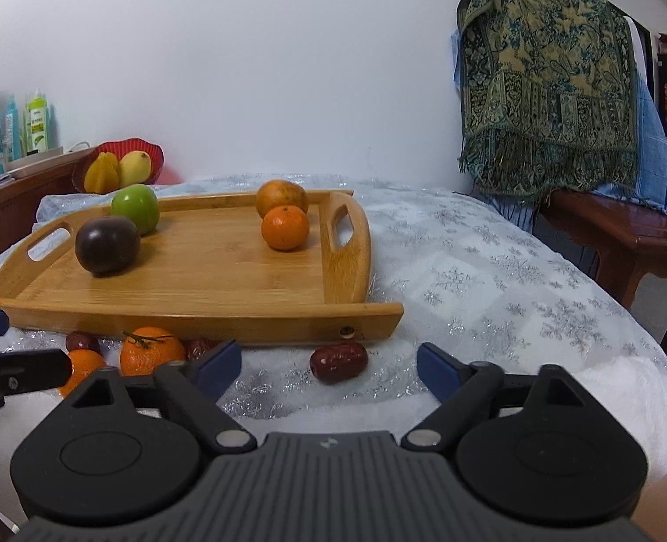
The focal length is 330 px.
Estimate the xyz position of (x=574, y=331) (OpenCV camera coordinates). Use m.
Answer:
(0.192, 0.049, 0.205)

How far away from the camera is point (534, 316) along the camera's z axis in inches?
8.82

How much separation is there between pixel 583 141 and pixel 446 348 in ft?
2.47

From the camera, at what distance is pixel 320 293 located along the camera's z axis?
22.8cm

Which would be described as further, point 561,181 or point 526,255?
point 561,181

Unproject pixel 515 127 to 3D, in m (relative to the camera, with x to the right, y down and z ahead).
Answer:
(0.385, -0.301, 0.564)

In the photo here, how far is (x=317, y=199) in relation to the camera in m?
0.40

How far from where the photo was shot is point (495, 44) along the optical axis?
0.56 m

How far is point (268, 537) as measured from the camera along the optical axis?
0.03m

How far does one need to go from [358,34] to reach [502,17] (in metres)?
0.35

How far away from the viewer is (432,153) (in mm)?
739

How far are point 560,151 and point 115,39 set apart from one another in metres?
1.16

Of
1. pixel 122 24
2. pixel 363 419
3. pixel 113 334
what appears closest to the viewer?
pixel 363 419

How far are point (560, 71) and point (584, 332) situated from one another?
2.372 ft

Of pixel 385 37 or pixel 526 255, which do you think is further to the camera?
pixel 385 37

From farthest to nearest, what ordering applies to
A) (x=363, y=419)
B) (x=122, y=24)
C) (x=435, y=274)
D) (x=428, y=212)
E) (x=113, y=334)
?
1. (x=122, y=24)
2. (x=428, y=212)
3. (x=435, y=274)
4. (x=113, y=334)
5. (x=363, y=419)

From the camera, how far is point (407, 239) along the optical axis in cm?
33.8

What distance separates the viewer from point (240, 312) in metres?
0.18

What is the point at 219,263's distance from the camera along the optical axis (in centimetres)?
26.5

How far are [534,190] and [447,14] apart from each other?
1.564ft

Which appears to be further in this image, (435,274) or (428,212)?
(428,212)

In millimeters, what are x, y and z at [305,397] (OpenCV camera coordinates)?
(-15, 67, 162)

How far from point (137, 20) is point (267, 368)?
0.92 m
